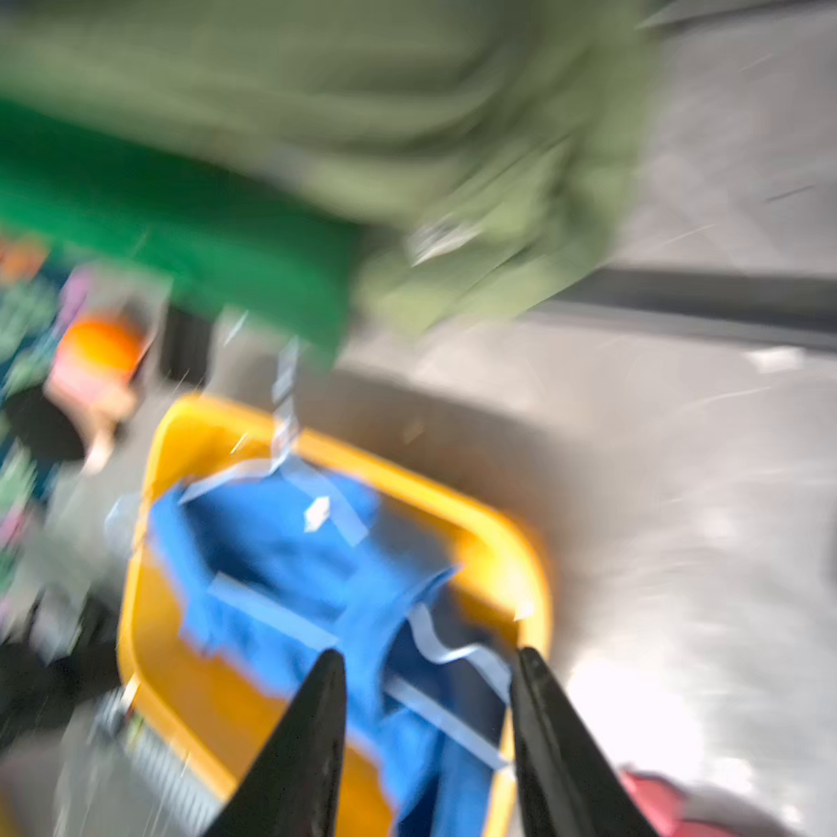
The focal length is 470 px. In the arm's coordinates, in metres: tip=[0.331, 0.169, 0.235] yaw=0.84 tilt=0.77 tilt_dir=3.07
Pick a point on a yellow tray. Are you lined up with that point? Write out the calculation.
Yellow tray: pixel (204, 707)
Going straight down, the gripper lands at: (600, 541)
Gap right in the picture ≈ -0.310 m
Gap up in the picture ≈ -0.147 m
Picture right, in the arm's axes = (cos(yaw), sin(yaw)) = (cos(0.84), sin(0.84)) = (0.667, 0.745)
Picture up, in the arm's axes = (-sin(yaw), cos(yaw)) = (-0.745, 0.667)
Move = gap right × picture right + gap up × picture up = -0.310 × (0.667, 0.745) + (-0.147) × (-0.745, 0.667) = (-0.097, -0.329) m
Target = tip + move = (0.331, 0.169) + (-0.097, -0.329) = (0.234, -0.160) m
Distance to move = √((-0.097)² + (-0.329)²) = 0.343 m
Lined up (within 0.02 m)? 0.343 ≥ 0.02, so no
